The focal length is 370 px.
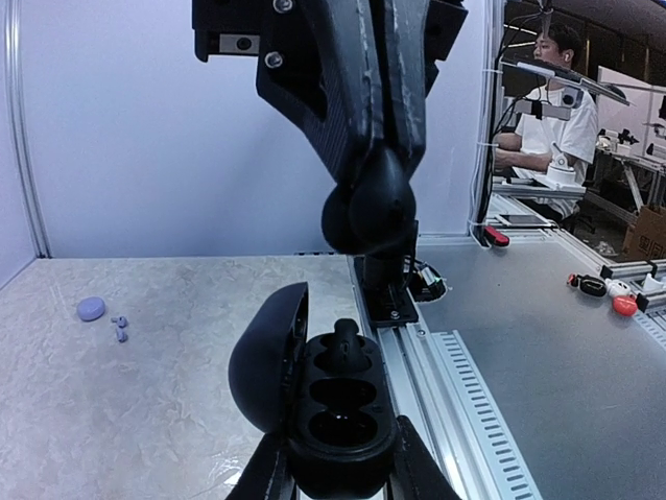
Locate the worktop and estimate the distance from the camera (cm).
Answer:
(156, 417), 33.5 cm

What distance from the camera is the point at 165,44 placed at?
58.0cm

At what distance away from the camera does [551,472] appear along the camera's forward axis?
26.5cm

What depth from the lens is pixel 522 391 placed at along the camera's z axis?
368mm

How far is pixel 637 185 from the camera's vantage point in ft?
8.704

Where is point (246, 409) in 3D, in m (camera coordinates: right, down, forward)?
(-0.017, 0.032, 0.068)

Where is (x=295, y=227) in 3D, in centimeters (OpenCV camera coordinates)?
(-7.6, -4.7, 75.4)

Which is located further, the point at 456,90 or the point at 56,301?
the point at 456,90

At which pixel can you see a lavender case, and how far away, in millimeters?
(91, 308), 480 millimeters

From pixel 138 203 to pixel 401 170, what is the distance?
771 mm

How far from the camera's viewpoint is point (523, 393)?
14.44 inches

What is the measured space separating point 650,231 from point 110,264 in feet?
9.979

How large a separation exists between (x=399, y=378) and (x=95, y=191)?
0.715 m

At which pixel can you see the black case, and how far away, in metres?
[338, 411], 0.076 metres

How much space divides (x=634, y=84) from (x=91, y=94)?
5006 mm

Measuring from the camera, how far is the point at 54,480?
23.4 centimetres

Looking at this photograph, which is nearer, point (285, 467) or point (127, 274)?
point (285, 467)

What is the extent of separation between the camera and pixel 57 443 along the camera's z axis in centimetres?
27.5

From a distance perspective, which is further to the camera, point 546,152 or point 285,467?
point 546,152

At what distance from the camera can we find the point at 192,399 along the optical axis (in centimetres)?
36.4
